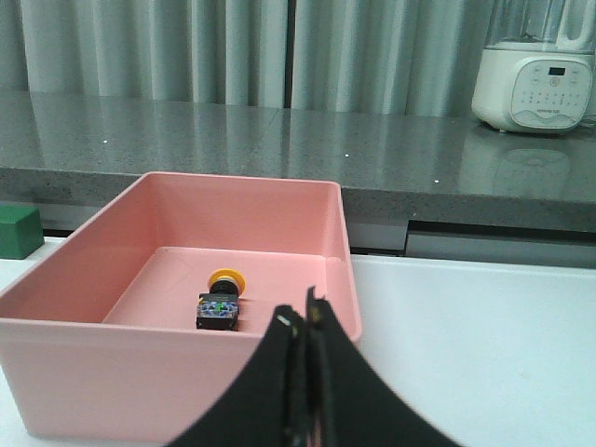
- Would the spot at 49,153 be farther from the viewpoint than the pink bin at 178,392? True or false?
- True.
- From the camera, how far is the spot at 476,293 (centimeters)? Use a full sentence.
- The spot at 476,293 sits 53.0 centimeters from the camera.
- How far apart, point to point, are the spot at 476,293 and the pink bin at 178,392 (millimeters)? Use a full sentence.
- The real-world distance between the spot at 476,293 and the pink bin at 178,392 is approximately 367 millimeters.
